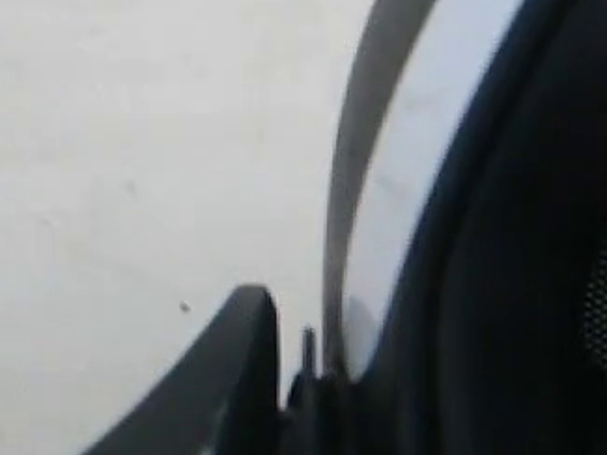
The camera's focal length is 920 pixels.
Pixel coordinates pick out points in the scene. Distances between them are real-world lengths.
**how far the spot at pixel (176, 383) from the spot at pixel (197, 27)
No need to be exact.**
Approximately 356 mm

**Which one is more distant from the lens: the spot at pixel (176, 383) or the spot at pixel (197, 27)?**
The spot at pixel (197, 27)

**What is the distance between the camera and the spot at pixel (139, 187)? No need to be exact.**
Approximately 416 mm

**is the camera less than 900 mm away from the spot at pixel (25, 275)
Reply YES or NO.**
YES

